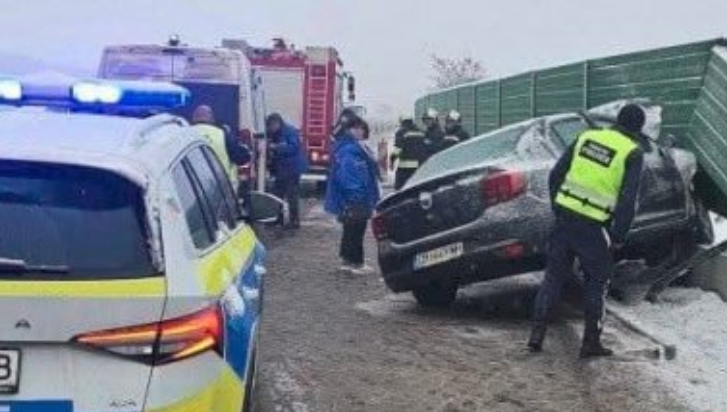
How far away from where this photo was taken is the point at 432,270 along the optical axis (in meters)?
9.24

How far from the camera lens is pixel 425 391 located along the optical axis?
6.80 m

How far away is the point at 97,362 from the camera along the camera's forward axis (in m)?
3.33

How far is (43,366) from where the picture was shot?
3.31 meters

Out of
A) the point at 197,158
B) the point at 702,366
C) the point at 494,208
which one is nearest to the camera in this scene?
the point at 197,158

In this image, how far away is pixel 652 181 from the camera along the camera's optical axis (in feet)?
30.4

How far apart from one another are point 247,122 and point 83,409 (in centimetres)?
1355

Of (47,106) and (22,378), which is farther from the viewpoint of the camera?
(47,106)

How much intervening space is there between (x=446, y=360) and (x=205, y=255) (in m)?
3.95

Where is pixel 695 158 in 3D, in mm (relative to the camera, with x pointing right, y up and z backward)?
(2880, 402, -10044)

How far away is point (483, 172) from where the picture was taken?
29.6 ft

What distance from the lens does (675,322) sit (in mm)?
8813

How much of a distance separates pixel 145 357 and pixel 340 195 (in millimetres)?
9410

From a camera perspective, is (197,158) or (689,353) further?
(689,353)

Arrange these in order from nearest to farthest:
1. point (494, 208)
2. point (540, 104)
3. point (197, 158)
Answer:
point (197, 158) < point (494, 208) < point (540, 104)

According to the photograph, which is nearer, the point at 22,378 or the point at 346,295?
the point at 22,378

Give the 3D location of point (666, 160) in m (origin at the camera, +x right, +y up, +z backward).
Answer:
(2.47, 0.36, -9.42)

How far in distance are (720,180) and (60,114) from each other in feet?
22.8

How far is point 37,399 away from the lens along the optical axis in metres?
3.28

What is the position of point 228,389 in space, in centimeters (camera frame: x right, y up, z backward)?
(-44, -60, -371)

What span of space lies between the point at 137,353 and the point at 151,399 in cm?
14

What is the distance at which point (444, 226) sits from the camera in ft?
30.2

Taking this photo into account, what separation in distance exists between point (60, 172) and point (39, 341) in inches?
24.5
